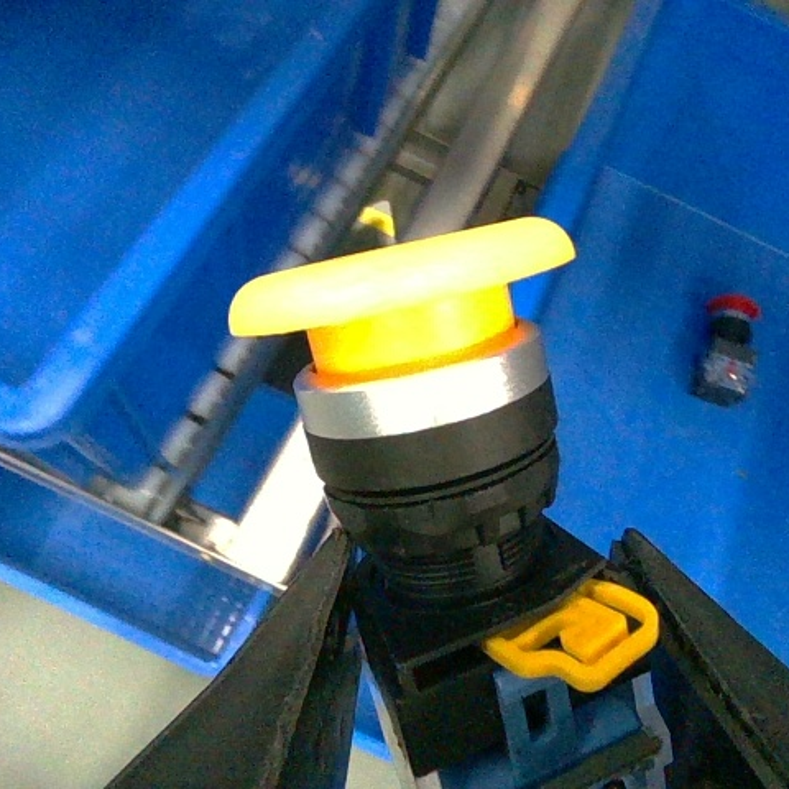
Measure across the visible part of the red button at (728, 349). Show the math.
True size ~ 3.6 cm
Endpoints: (707, 346), (757, 354)
Size in the image = sqrt((757 - 707)**2 + (354 - 346)**2) = 51 px
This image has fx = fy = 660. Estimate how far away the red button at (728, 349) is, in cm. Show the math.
Distance from the camera = focal length * true size / size in the image = 660 * 3.6 / 51 = 46.6 cm
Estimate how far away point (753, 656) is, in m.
0.071
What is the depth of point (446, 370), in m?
0.070
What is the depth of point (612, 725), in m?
0.077
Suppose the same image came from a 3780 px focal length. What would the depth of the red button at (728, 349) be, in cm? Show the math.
Distance from the camera = focal length * true size / size in the image = 3780 * 3.6 / 51 = 266.8 cm
